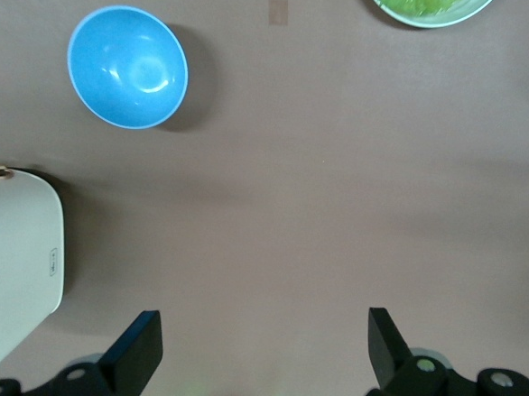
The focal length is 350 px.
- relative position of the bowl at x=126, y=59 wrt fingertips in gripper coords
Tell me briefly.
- 0.194 m left, 0.193 m up and 0.290 m forward to get there.
